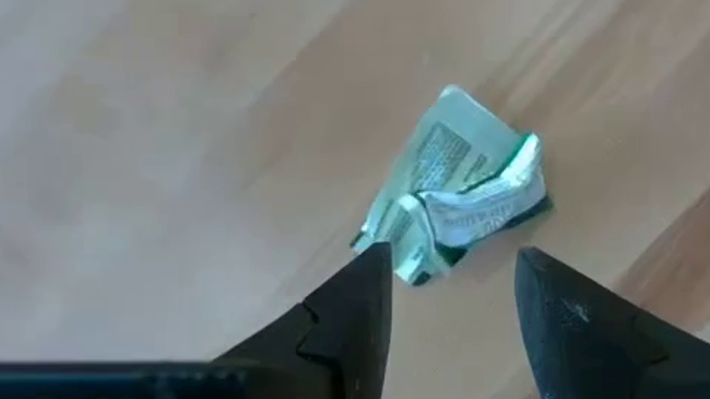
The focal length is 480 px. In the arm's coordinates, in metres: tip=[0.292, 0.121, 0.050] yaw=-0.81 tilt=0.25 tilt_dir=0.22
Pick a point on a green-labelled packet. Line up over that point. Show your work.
Green-labelled packet: at (461, 192)
Spot straight below the gripper: (431, 229)
Gap right in the picture ≈ 0.011 m
Gap up in the picture ≈ 0.012 m
Picture right, in the arm's axes = (cos(yaw), sin(yaw)) = (cos(-0.81), sin(-0.81)) = (0.689, -0.724)
Picture up, in the arm's axes = (-sin(yaw), cos(yaw)) = (0.724, 0.689)
Move = gap right × picture right + gap up × picture up = 0.011 × (0.689, -0.724) + 0.012 × (0.724, 0.689) = (0.016, 0.000) m
Target = tip + move = (0.292, 0.121) + (0.016, 0.000) = (0.308, 0.121) m
Distance to move = √(0.016² + 0.000²) = 0.016 m
Lined up to begin with (within 0.02 m)? 0.016 < 0.02, so yes
